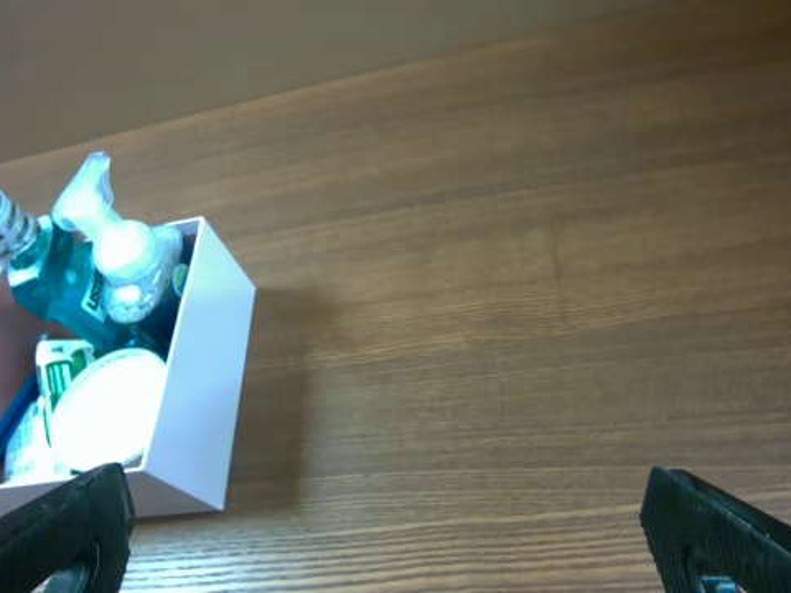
Which is nearer the gripper: the green packet at pixel (66,356), or the bottle at pixel (55,280)?
Answer:
the bottle
